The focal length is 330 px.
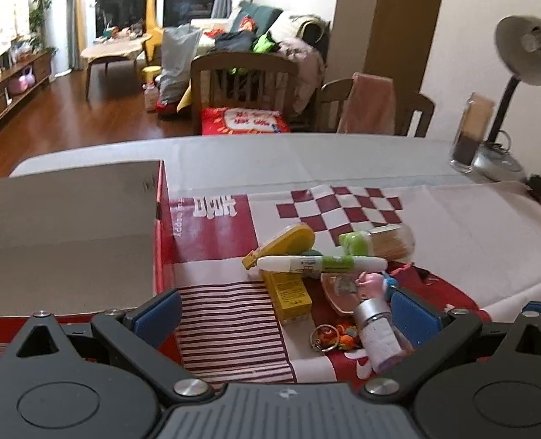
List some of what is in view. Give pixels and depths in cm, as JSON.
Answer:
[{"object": "red box", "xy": [55, 236], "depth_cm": 36.8}, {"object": "patterned cloth", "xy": [487, 228], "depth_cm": 47.7}]

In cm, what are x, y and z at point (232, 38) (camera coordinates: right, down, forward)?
(-29.3, -132.6, 212.4)

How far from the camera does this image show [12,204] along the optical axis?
32.5 centimetres

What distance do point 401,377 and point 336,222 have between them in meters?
0.39

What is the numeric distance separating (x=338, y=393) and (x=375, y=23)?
2372 millimetres

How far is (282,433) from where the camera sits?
47 millimetres

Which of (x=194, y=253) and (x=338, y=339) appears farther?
(x=194, y=253)

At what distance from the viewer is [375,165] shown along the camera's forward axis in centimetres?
60.6

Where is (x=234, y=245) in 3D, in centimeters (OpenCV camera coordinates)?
(-4.5, 3.2, 40.9)

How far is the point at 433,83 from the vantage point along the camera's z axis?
109.3 cm

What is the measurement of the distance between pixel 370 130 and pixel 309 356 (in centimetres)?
96.1

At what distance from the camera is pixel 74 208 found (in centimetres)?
35.6

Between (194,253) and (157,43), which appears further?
(157,43)

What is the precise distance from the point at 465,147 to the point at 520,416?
71.4 centimetres

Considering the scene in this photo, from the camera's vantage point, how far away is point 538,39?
0.38 metres

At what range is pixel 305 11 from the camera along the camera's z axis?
7.199ft

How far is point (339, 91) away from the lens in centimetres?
100.7

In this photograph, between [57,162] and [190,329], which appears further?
[57,162]
